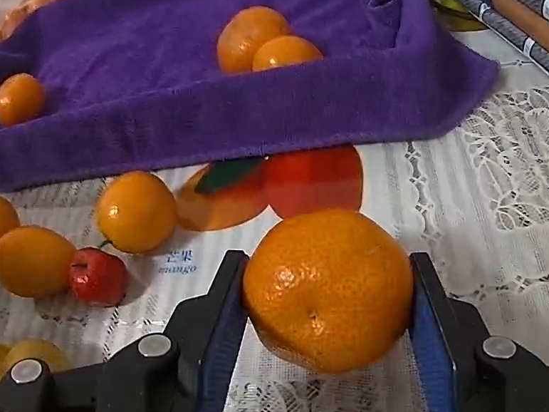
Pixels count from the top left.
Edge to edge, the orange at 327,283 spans 0.04 metres.
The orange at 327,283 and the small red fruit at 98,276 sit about 0.10 metres from each other.
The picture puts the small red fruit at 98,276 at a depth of 0.14 metres.
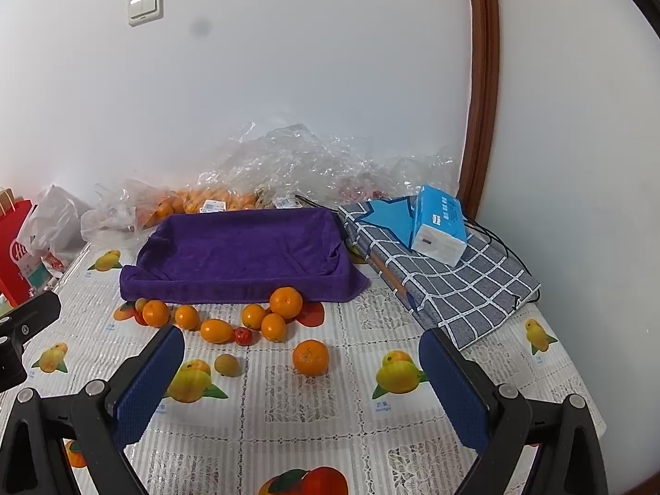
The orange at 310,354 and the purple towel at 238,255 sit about 0.25 metres from each other.
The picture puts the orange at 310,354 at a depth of 0.30 metres.
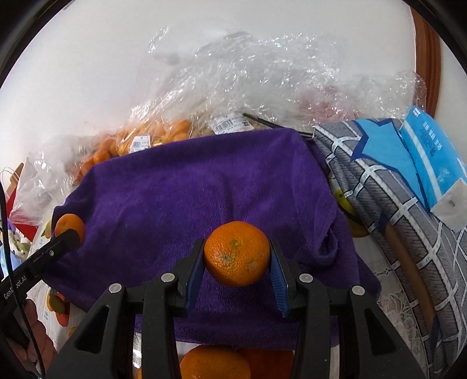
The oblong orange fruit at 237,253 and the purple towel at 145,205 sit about 0.15 metres from each other.
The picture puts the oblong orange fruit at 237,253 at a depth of 0.10 metres.
